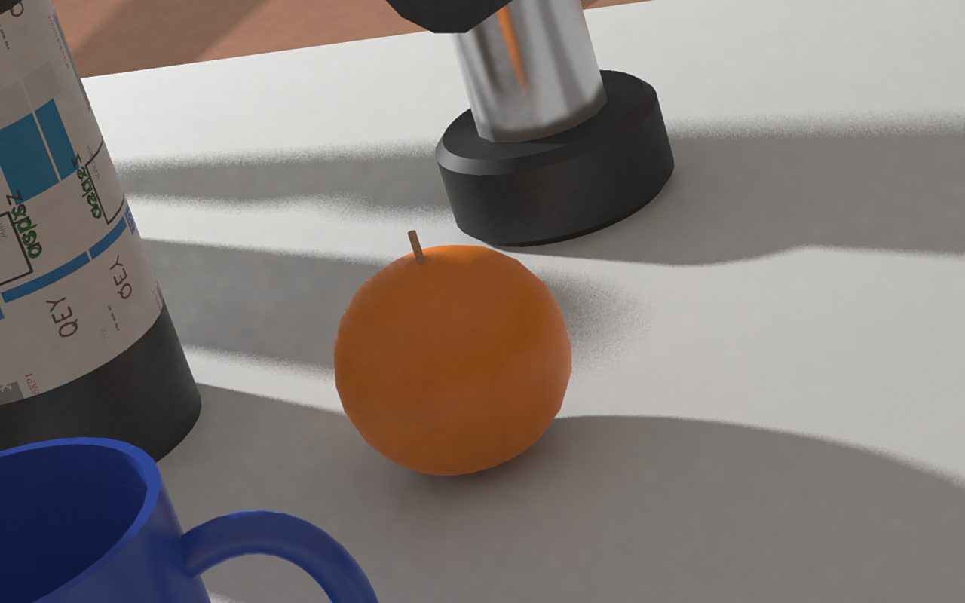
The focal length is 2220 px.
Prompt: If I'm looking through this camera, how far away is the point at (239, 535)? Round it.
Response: ~0.49 meters

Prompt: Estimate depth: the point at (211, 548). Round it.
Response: ~0.49 meters

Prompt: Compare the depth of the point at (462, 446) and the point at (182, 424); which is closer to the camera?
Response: the point at (462, 446)

